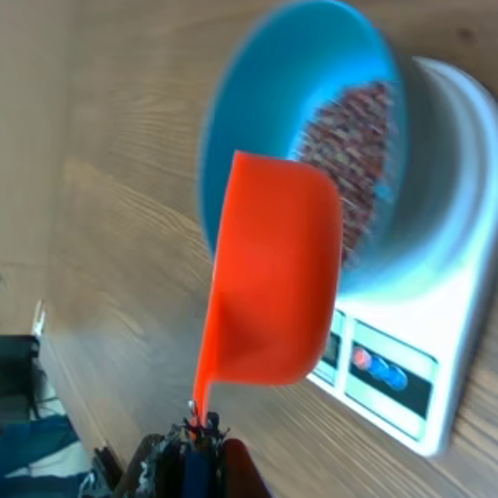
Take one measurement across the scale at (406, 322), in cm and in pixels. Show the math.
Actual span ≈ 20.3 cm
Edge pixels: (373, 422), (485, 89)
Span in the image = √((485 - 373)² + (422 - 89)²) = 351 px
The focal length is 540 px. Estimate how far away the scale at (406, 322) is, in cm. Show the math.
Distance = focal length × actual span / span in the image = 540 × 20.3 / 351 = 31.2 cm
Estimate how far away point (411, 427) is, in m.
0.313
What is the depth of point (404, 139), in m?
0.220
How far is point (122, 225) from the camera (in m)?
0.746
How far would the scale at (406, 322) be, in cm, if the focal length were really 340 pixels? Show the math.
Distance = focal length × actual span / span in the image = 340 × 20.3 / 351 = 19.7 cm
